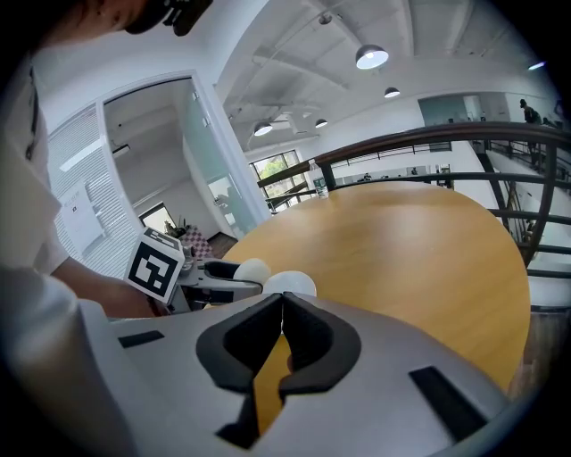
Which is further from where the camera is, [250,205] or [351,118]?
[351,118]

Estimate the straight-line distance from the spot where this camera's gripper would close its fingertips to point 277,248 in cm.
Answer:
36.6

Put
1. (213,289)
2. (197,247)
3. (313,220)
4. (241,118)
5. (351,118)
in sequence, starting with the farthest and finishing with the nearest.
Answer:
1. (351,118)
2. (241,118)
3. (197,247)
4. (313,220)
5. (213,289)

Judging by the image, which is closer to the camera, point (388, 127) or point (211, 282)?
point (211, 282)

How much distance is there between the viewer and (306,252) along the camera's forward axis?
14.97 inches

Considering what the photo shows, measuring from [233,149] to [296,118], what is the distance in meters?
3.793

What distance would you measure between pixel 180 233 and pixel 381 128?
23.551 ft

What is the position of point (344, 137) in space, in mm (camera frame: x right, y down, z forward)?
(2700, -3834, 5155)

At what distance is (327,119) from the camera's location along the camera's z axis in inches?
200.78

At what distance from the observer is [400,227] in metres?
0.289

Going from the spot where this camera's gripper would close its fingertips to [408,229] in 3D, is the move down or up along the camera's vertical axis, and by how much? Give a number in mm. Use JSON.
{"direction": "up", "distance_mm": 36}

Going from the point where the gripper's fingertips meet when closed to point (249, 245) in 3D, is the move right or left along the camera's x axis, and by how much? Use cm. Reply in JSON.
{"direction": "left", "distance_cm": 15.9}

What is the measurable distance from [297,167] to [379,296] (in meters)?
0.969

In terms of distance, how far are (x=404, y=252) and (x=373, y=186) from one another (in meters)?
0.500

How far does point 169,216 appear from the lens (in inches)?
111.61

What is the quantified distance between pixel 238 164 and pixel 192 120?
96.1 cm

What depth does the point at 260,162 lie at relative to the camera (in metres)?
4.877

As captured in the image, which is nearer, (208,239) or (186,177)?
(186,177)

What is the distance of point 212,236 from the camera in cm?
372.8

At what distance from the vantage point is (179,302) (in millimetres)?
126

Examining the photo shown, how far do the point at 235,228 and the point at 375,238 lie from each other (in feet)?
6.471

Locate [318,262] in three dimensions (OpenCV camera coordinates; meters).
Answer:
(0.083, 0.100, 0.322)

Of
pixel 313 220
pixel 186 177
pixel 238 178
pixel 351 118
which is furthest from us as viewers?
pixel 351 118

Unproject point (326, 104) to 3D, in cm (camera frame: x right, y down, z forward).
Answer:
(187.5, -525.9, 467.6)

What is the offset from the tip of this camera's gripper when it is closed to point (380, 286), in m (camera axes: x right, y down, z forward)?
(0.176, 0.060, 0.087)

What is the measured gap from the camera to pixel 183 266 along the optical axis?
5.93 inches

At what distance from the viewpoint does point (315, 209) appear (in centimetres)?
65.2
